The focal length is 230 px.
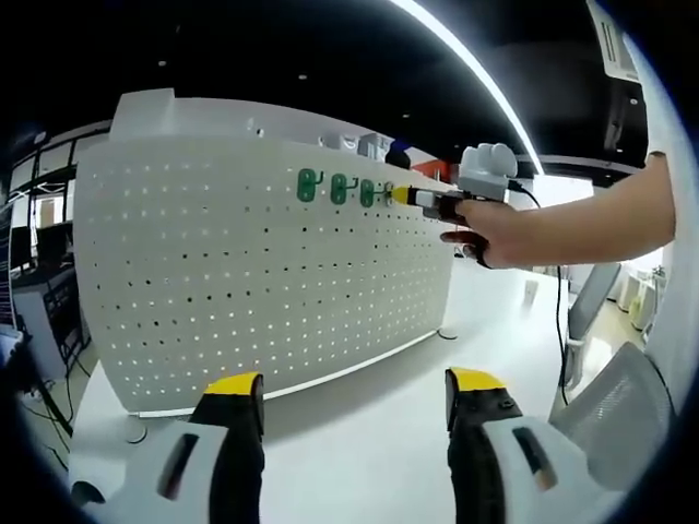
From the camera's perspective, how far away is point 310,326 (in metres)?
0.334

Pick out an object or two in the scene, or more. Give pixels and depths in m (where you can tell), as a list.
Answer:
- white table (371, 437): 0.251 m
- mesh office chair (623, 404)
- white pegboard mounting plate (262, 273): 0.275 m

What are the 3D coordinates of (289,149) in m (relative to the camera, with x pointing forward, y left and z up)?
(0.260, 0.080, 0.151)

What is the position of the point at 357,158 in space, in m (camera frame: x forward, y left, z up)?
(0.324, -0.008, 0.164)

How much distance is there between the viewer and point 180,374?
220mm

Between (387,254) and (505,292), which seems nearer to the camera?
(387,254)

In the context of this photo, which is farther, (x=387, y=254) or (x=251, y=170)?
(x=387, y=254)

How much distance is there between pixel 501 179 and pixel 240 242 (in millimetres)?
325

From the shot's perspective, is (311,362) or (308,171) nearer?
(308,171)

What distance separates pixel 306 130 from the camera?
8.435 ft

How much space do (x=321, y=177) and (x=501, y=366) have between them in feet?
1.664

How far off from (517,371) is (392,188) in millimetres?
457

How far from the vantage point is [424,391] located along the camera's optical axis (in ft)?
1.134

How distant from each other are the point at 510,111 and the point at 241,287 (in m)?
3.266

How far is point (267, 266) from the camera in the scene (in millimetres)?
277

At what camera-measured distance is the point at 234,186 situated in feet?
0.760

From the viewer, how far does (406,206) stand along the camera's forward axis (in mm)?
408

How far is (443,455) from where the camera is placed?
20.6 centimetres
